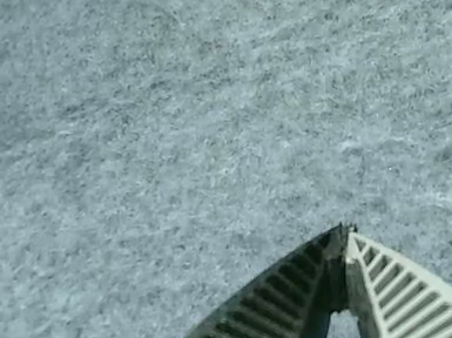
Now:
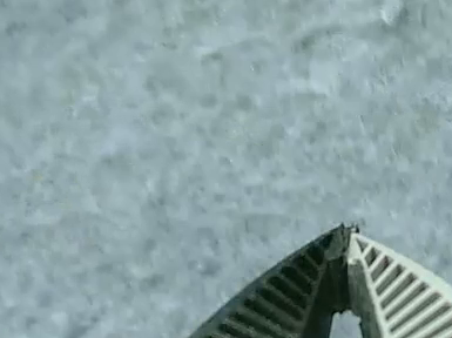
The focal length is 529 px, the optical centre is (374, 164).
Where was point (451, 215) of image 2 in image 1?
out of view
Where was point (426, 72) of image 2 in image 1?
out of view
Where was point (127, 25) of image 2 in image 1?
[274, 108]
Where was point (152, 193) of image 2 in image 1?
hidden
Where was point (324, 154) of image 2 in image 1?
out of view
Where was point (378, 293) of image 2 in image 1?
on the gripper
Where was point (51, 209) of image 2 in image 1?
[178, 273]
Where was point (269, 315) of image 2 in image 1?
on the gripper
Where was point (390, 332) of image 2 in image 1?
on the gripper
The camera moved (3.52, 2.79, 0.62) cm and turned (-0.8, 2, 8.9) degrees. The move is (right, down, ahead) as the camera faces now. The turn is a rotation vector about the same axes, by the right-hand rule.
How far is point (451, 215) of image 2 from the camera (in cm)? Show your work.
In image 1: out of view, so can't triangulate
Estimated depth ≈ 13.8 cm
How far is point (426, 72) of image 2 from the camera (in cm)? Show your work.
In image 1: out of view, so can't triangulate
Estimated depth ≈ 14.4 cm
